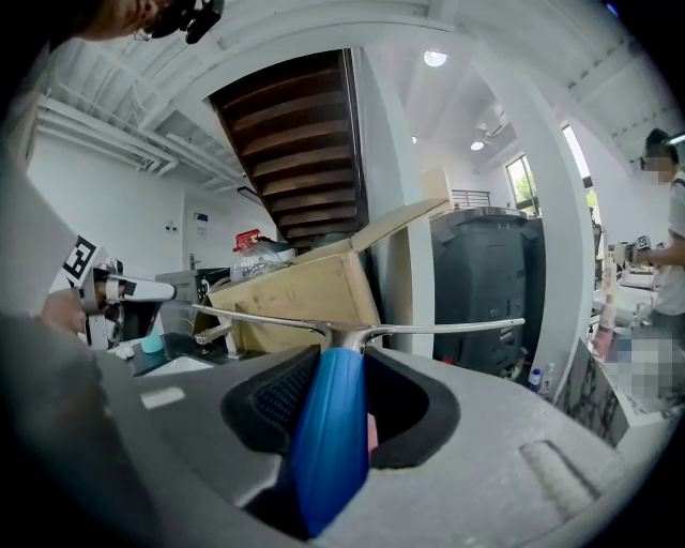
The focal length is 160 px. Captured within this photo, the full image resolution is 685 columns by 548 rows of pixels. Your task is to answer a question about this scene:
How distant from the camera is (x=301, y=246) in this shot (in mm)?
2604

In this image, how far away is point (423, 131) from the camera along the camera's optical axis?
155.67 inches

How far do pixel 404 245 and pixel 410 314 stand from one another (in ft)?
0.94

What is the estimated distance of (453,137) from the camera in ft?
13.14

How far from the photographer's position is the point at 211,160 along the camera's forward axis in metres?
1.50

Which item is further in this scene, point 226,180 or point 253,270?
point 226,180

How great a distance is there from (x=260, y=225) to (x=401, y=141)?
12.623ft

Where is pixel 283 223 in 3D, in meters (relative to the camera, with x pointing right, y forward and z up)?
(-0.876, 2.215, 0.686)

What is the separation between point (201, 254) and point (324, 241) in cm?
222.2

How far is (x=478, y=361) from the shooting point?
581 millimetres

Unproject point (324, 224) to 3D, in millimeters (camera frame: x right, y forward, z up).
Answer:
(-280, 2348, 689)

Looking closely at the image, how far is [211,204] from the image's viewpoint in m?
2.24

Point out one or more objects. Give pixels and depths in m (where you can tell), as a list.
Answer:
- blade (353,325)
- dark bin (488,289): 0.592 m

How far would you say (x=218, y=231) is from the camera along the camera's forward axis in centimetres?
246.5

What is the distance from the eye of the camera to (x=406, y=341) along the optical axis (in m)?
0.68

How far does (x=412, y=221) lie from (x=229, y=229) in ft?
11.23

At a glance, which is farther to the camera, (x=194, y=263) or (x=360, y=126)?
(x=194, y=263)

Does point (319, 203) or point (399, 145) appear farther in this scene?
point (319, 203)
